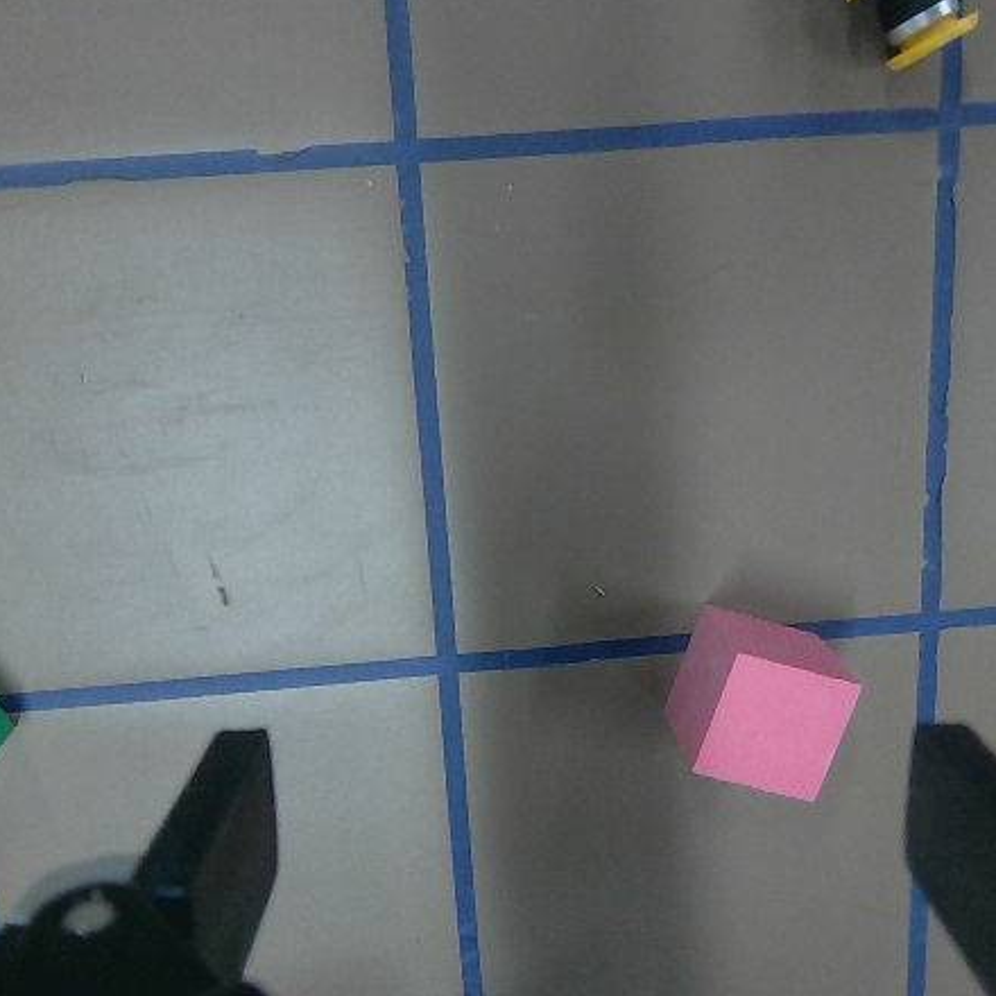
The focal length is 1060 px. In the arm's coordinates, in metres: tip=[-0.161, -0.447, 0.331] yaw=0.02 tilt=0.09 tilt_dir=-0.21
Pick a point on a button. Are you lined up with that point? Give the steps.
Button: pixel (904, 7)
Where the gripper would land: (493, 411)
Offset right in the image ≈ 0.168 m
Offset up in the image ≈ 0.165 m
Image right, in the arm's axes = (cos(yaw), sin(yaw)) = (cos(0.02), sin(0.02)) = (1.000, 0.020)
Image up, in the arm's axes = (-sin(yaw), cos(yaw)) = (-0.020, 1.000)
Move = offset right × image right + offset up × image up = 0.168 × (1.000, 0.020) + 0.165 × (-0.020, 1.000) = (0.165, 0.168) m
Target = tip + move = (-0.161, -0.447) + (0.165, 0.168) = (0.004, -0.279) m
Distance to move = √(0.165² + 0.168²) = 0.235 m
Lined up (within 0.02 m)? 0.235 ≥ 0.02, so no
